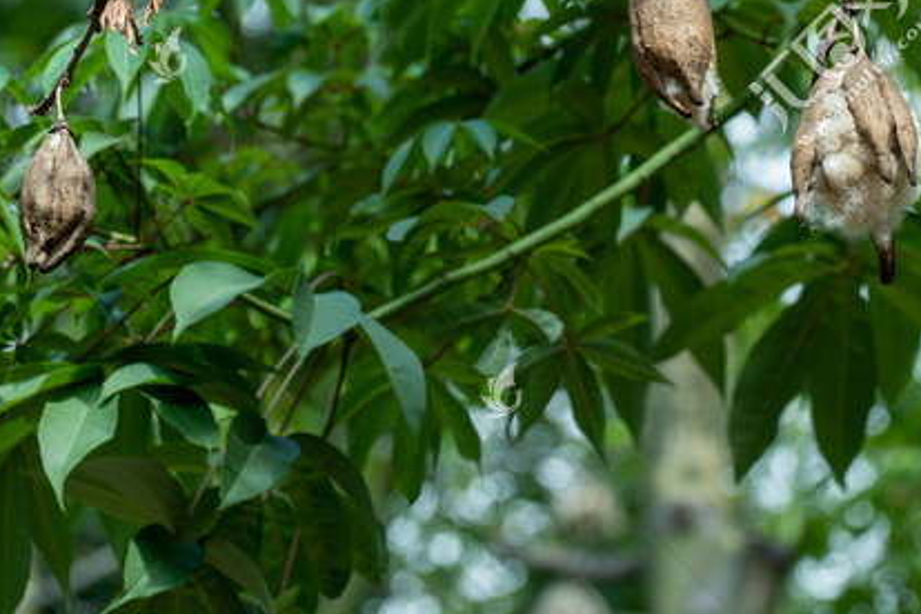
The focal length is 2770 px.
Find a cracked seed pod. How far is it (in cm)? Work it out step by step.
Position in the image: (857, 156)
Edges: (855, 45), (882, 283)
Size in the image = √((882 − 855)² + (283 − 45)²) = 240 px
Real size ≈ 12.5 cm
Distance = focal length × real size / size in the image = 2770 × 12.5 / 240 = 144.3 cm
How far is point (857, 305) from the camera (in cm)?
233.4
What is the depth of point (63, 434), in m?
1.92
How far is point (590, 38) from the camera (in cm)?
243.2
